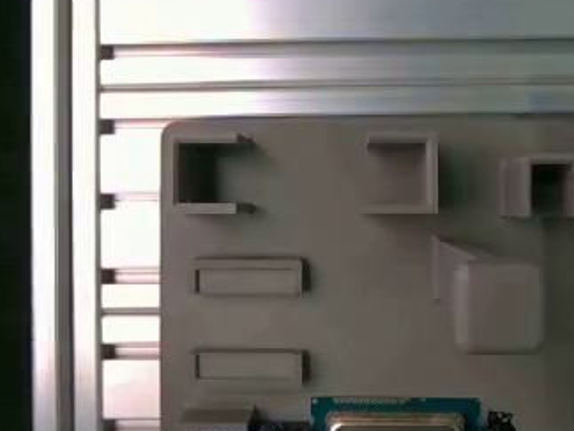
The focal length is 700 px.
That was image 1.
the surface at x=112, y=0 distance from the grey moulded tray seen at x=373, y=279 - 20.5 cm.
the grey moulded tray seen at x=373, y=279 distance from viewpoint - 36.3 cm.
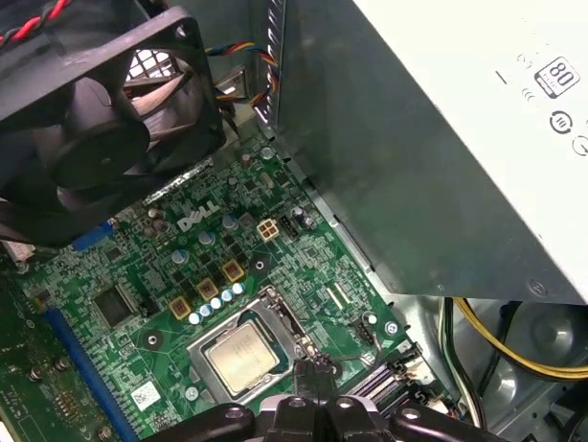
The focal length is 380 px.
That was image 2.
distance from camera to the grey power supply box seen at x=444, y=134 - 10.4 cm.
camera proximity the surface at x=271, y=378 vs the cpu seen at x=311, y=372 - The cpu seen at x=311, y=372.
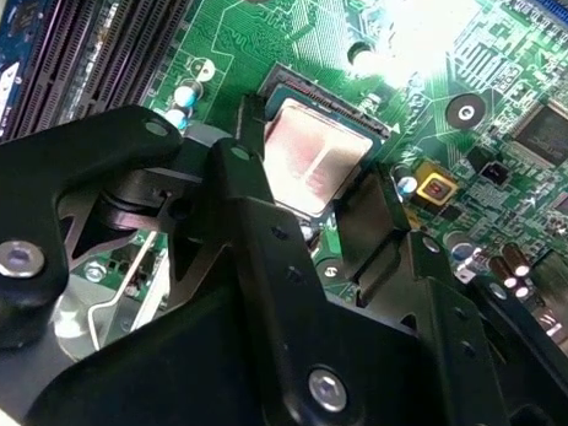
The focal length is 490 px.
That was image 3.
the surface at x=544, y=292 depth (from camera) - 18.1 cm.
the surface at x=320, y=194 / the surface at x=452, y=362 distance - 8.0 cm.
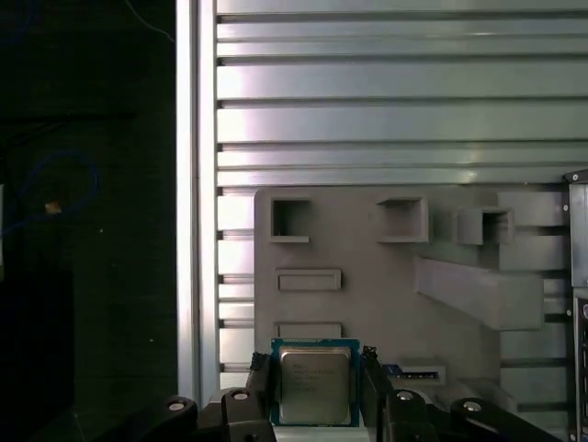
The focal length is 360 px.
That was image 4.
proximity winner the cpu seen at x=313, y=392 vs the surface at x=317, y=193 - The cpu seen at x=313, y=392.
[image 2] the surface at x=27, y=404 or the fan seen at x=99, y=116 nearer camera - The fan seen at x=99, y=116.
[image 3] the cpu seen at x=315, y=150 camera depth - 14.6 cm.
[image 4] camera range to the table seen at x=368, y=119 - 33.1 cm.
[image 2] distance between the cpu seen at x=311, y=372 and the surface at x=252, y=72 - 15.2 cm.
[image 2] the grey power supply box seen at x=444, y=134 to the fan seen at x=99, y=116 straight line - 10.6 cm.
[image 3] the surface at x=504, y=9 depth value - 13.3 cm.
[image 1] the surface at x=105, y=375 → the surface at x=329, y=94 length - 19.1 cm.
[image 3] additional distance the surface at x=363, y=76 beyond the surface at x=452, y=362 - 5.9 cm.
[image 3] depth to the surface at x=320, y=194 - 15.5 cm.
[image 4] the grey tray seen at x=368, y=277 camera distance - 32.2 cm.
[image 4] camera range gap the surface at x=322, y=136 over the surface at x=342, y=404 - 18.8 cm.
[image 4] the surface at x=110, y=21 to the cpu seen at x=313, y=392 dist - 143.8 cm.
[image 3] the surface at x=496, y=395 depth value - 8.2 cm.
